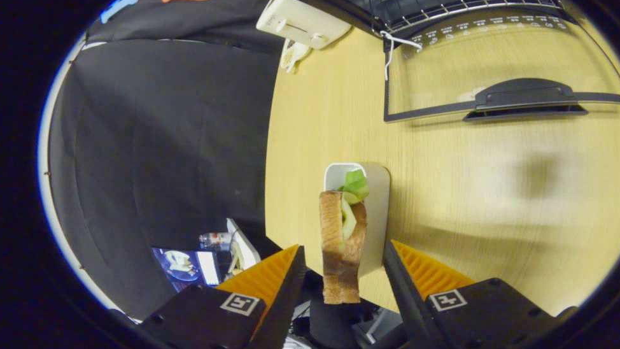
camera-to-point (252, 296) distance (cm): 8.0
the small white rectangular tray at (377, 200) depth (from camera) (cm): 20.3
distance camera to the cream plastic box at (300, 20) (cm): 23.5
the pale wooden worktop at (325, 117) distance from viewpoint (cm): 32.4
